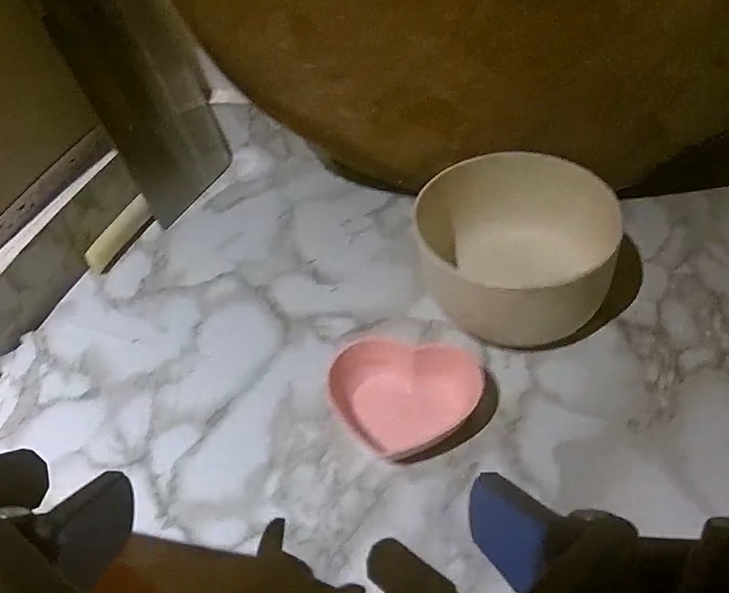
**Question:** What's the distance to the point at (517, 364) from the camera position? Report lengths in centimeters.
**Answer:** Depth: 32.2 centimeters.

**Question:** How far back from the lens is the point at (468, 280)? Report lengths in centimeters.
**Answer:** Maybe 29.0 centimeters.

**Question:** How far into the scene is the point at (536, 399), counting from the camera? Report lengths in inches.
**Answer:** Estimated at 12.1 inches.

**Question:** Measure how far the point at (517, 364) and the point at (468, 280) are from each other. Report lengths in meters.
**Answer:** It's about 0.062 meters.

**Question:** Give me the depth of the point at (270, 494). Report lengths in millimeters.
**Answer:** I'd say 289 millimeters.

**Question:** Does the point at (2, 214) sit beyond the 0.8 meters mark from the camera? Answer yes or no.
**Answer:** no

